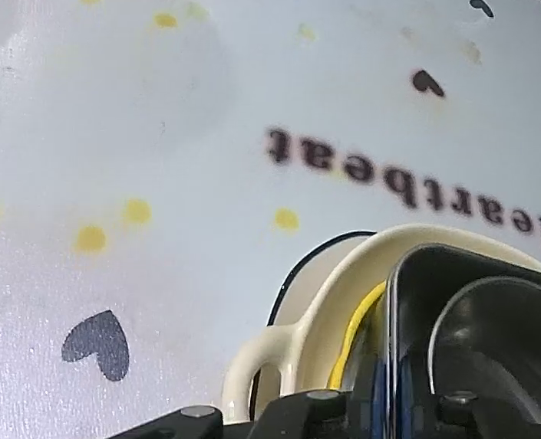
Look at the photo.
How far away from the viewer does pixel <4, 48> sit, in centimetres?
28.8
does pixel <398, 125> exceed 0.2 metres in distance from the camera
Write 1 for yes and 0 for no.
1
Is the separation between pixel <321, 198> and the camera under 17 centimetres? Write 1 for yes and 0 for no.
0
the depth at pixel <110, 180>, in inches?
10.7
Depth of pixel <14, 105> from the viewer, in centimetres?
27.3
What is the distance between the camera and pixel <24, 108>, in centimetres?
27.4
